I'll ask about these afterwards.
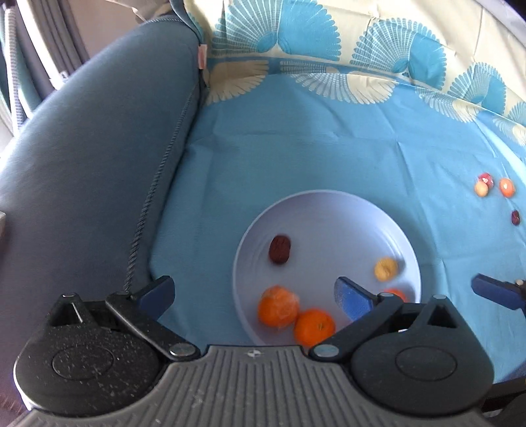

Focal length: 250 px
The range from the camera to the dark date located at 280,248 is 24.7 cm.
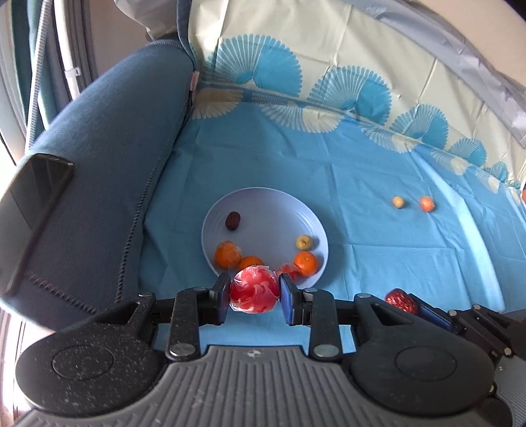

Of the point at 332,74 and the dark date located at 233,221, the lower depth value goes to the dark date located at 233,221.
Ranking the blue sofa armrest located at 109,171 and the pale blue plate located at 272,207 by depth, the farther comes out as the pale blue plate.
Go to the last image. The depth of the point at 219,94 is 60.3 cm.
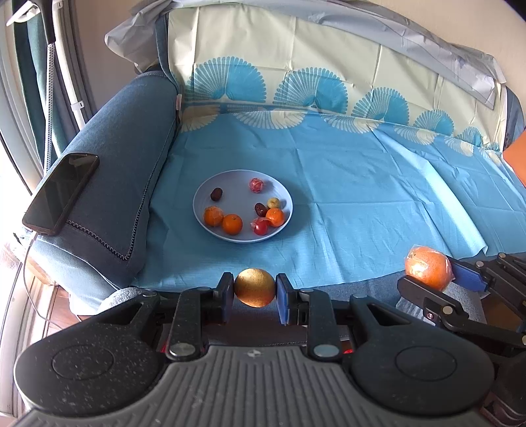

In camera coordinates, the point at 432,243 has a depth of 46.0 cm.
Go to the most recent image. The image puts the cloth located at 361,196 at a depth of 54.9 cm.
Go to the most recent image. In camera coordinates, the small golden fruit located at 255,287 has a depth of 12.8 cm.
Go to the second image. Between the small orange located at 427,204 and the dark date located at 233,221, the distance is 47.8 cm.
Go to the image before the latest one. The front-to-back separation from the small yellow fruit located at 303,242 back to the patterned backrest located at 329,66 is 16.4 cm.
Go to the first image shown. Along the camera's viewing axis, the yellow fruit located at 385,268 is 22.7 cm out.
